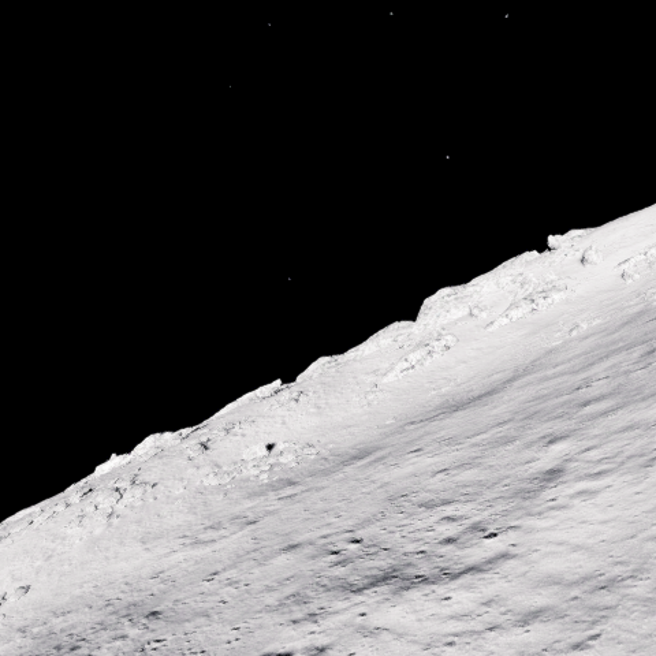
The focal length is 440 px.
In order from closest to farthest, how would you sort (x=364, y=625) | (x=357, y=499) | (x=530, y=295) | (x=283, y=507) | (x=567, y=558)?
(x=567, y=558) < (x=364, y=625) < (x=357, y=499) < (x=283, y=507) < (x=530, y=295)

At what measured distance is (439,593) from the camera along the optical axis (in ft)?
46.5

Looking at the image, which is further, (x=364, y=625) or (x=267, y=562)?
(x=267, y=562)

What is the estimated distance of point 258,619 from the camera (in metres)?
17.2

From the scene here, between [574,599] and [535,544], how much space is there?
9.15 feet

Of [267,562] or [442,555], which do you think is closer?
[442,555]

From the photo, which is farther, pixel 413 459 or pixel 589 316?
pixel 589 316

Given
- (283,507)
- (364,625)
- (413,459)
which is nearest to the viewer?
(364,625)

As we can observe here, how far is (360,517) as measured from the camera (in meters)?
22.4

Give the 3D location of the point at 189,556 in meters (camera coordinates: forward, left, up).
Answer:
(28.58, 8.25, -13.71)

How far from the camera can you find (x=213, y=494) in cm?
3965

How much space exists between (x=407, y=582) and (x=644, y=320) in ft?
110

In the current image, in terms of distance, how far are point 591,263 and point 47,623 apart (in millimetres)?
66827

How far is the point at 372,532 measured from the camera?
2019 cm

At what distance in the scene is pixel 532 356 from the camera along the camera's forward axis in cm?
4339

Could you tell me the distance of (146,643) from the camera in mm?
19189

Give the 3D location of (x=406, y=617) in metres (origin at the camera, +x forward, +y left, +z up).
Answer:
(13.81, -2.42, -8.62)

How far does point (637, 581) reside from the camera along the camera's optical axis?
35.8 feet

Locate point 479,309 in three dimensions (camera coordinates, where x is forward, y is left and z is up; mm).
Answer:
(62270, -22141, 2754)

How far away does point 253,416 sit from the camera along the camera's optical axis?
187ft

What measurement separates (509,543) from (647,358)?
644 inches

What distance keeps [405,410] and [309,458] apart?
10747 mm

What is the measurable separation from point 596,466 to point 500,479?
418cm
